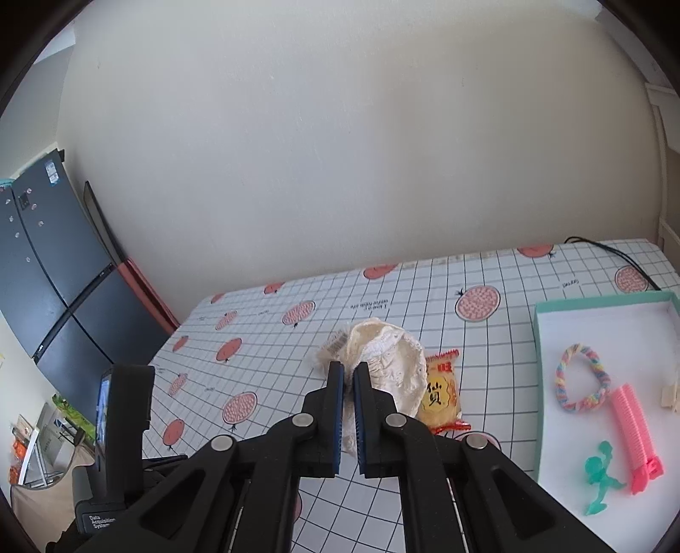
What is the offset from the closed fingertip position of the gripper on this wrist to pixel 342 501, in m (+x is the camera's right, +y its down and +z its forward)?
(-0.003, 0.156, 0.068)

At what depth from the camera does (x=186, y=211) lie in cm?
73.8

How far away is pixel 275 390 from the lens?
1.179ft

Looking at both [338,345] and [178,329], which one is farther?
[178,329]

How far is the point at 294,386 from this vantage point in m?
0.351

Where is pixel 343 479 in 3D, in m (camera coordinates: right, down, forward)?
(-0.002, 0.178, 0.217)

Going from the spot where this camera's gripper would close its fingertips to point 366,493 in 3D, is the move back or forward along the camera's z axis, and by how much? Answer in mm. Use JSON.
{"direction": "forward", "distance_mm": 68}

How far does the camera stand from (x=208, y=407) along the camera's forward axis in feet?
1.270

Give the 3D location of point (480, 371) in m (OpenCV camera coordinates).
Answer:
(0.145, 0.076, 0.247)

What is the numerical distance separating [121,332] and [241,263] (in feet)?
3.599

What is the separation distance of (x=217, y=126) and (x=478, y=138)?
0.581m

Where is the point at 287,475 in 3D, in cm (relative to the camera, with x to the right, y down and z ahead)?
(-1.4, 4.2, 5.2)

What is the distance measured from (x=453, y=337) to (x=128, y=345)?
5.560ft

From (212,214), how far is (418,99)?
0.653 m

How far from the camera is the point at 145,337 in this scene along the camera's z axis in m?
1.288

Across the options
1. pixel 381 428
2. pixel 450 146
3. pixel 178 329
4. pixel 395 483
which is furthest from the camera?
pixel 178 329

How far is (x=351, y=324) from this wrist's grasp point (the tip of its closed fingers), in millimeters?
276

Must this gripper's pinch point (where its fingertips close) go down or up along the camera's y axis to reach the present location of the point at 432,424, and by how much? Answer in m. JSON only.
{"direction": "down", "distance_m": 0.075}

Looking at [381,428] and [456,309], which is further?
[456,309]

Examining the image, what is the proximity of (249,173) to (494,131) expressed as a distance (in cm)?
53.8

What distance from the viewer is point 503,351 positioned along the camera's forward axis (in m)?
0.250

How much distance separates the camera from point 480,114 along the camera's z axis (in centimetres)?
30.0

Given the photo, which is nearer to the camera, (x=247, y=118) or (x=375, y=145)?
(x=375, y=145)

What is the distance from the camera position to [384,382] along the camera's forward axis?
129mm

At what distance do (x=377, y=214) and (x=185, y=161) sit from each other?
0.596 meters

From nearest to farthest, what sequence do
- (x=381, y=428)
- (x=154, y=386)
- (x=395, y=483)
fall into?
(x=381, y=428)
(x=395, y=483)
(x=154, y=386)

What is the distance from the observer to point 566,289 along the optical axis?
0.839 feet
